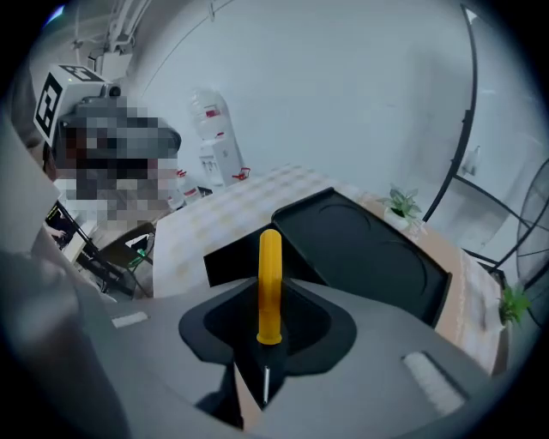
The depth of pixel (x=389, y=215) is 8.5 inches.
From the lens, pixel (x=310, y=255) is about 5.7 inches away.
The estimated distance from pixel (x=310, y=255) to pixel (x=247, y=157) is 45.8 inches.
